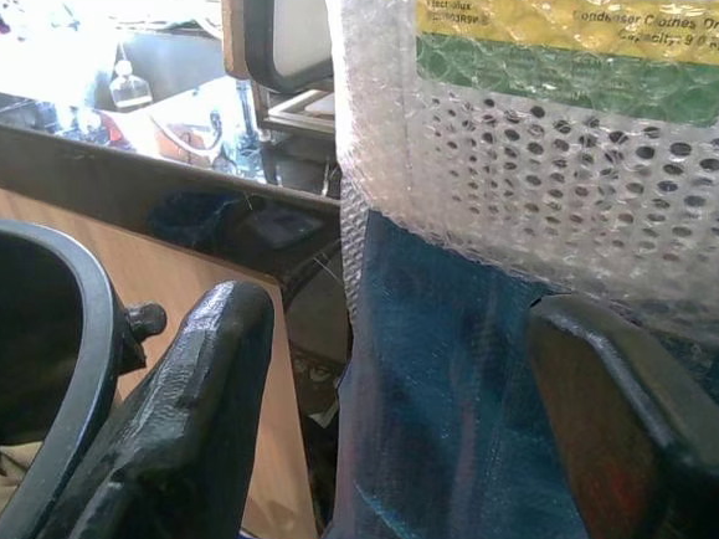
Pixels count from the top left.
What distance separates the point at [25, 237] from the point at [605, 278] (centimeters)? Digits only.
24.5

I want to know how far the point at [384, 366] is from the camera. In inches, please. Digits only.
11.6

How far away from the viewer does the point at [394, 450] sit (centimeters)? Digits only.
31.0

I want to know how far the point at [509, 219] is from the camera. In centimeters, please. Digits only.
17.4

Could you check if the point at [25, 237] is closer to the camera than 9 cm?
No.

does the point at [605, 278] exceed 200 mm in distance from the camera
No.

